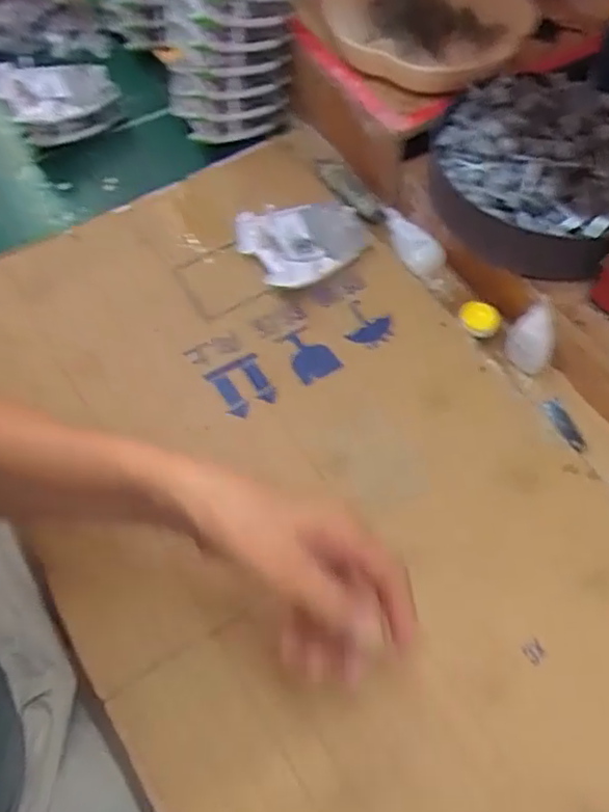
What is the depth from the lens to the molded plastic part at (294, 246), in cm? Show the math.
Opposite edges: (239, 252), (370, 235)
Actual span parallel to the image plane ≈ 12.9 cm
Span in the image = √((370 - 239)² + (252 - 235)²) = 132 px
Focal length ≈ 680 px
Distance from the camera = focal length × actual span / span in the image = 680 × 12.9 / 132 = 66.5 cm
